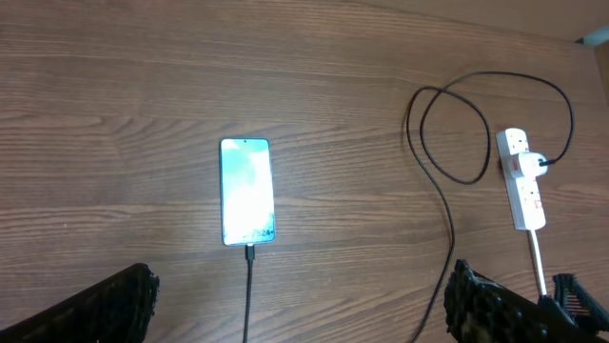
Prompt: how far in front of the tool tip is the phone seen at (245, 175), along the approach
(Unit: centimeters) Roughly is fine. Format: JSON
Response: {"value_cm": 34}

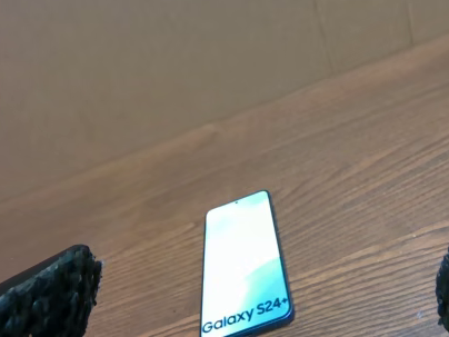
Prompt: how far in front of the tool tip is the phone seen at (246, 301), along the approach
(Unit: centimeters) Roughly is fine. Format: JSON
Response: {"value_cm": 13}

